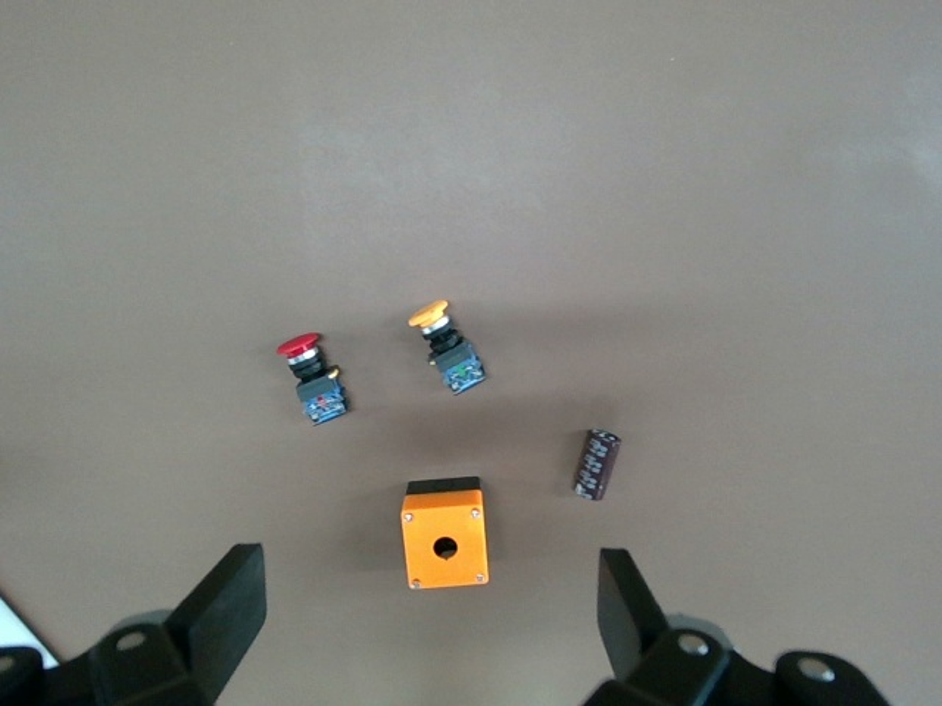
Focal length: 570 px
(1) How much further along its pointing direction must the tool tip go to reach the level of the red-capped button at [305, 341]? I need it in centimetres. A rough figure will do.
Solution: 34 centimetres
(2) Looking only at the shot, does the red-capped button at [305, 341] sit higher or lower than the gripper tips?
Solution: higher
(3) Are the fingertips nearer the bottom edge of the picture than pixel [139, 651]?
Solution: no
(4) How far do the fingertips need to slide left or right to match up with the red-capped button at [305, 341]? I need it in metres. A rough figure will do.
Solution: left: 0.13 metres
